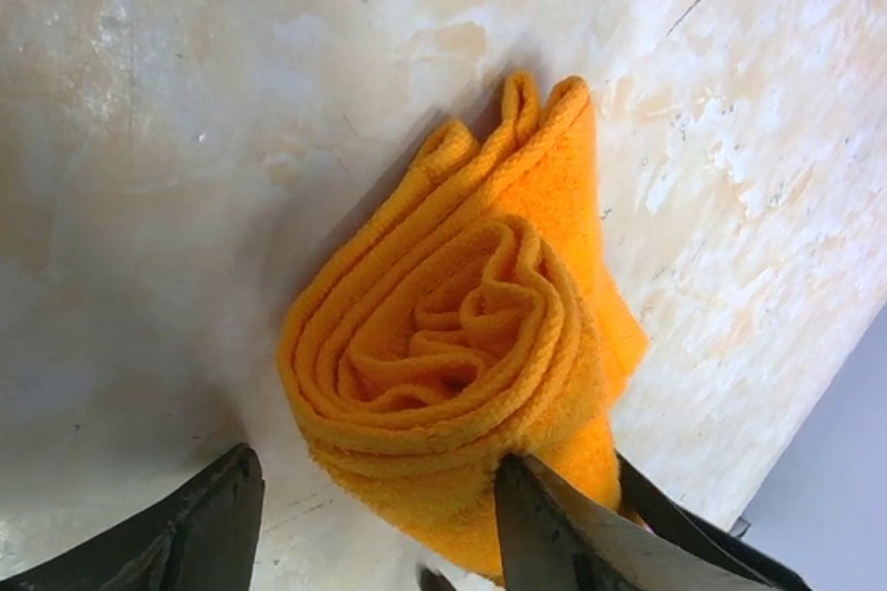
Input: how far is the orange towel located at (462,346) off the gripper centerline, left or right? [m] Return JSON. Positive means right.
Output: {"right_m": 0.017}
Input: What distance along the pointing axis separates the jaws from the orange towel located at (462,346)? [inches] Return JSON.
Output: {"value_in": 0.3}
